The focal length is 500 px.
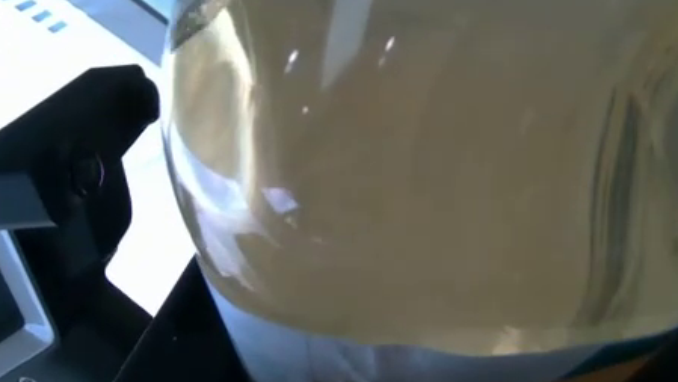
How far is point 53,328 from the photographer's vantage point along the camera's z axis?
0.166m

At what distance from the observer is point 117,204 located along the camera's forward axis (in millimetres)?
163

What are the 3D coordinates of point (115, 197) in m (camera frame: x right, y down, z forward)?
(-0.073, 0.002, 0.160)

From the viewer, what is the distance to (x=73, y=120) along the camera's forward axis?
0.138 metres

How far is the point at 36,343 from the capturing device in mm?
170

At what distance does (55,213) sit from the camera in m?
0.132

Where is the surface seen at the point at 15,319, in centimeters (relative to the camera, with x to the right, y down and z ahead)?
(-11.4, 4.5, 17.3)

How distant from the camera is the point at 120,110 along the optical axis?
0.155 metres

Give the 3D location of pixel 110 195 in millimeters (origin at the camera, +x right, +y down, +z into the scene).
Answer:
(-73, 2, 158)

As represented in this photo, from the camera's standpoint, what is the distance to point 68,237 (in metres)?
0.155

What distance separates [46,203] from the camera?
0.129 meters

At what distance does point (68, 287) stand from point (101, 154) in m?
0.052

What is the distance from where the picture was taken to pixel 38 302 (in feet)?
0.517
